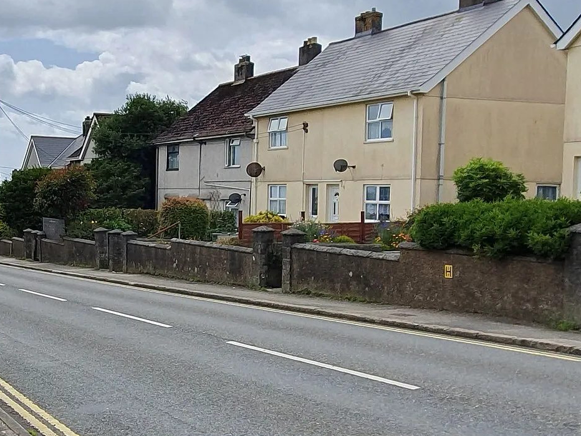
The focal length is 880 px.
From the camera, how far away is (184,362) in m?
11.5

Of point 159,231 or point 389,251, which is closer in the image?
point 389,251

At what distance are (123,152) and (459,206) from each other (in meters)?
39.3

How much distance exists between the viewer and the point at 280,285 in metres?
23.0

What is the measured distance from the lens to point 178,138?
48.6 meters

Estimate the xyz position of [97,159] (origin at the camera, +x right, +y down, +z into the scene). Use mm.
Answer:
(-12070, -3702, 54130)

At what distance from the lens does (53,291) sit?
22783mm

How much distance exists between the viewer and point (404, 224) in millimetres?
24379

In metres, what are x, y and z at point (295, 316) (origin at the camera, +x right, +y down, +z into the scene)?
(0.07, 1.97, 17.69)

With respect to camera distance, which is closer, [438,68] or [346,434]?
[346,434]

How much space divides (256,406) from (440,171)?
23.6m

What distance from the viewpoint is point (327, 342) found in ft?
44.7

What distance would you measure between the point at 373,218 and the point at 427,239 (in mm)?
15393

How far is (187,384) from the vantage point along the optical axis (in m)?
9.91

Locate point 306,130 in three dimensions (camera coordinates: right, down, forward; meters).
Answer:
(0.58, -3.57, 36.37)

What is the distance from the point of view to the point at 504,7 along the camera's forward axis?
3253 cm

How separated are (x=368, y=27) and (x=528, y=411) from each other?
32498 millimetres

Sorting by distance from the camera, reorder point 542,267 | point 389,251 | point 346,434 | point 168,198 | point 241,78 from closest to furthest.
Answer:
point 346,434 < point 542,267 < point 389,251 < point 168,198 < point 241,78

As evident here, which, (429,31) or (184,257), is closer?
(184,257)

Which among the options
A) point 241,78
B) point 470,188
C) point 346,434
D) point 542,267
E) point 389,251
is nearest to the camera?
point 346,434

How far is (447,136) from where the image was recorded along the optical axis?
103ft

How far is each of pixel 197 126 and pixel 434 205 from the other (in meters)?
31.7

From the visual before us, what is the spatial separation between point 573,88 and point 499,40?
8115 millimetres
